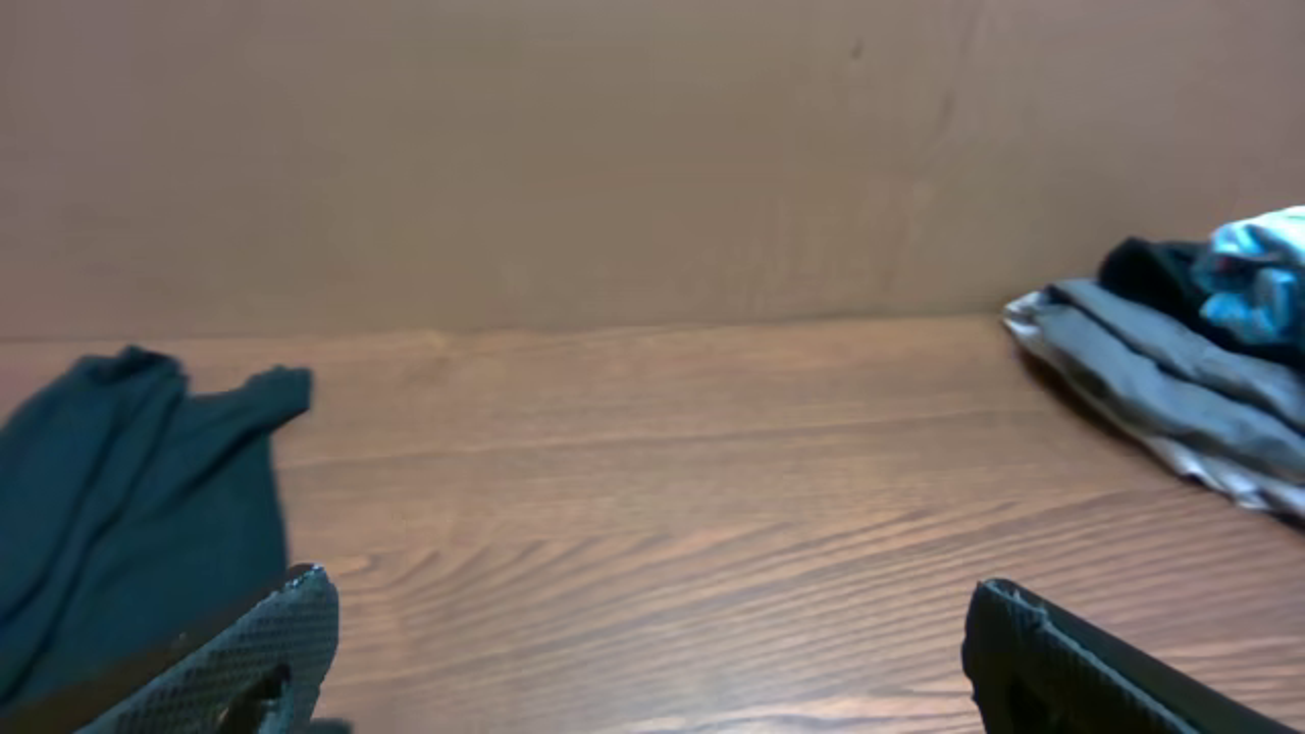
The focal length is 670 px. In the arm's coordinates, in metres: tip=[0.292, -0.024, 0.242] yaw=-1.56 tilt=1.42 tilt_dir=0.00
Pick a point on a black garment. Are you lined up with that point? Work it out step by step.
Black garment: pixel (143, 533)
Going straight down, the gripper lands: below the image
Error right in the image ~ -0.280 m
Error up in the image ~ 0.198 m
Image right, in the arm's axes = (cos(yaw), sin(yaw)) = (cos(-1.56), sin(-1.56)) = (0.011, -1.000)
Image up, in the arm's axes = (-sin(yaw), cos(yaw)) = (1.000, 0.011)
Move = error right * image right + error up * image up = -0.280 * (0.011, -1.000) + 0.198 * (1.000, 0.011) = (0.195, 0.282) m
Target = tip + move = (0.292, -0.024) + (0.195, 0.282) = (0.487, 0.258) m
Distance to move = sqrt(0.195**2 + 0.282**2) = 0.343 m
Lined up (within 0.02 m)? 0.343 >= 0.02, so no
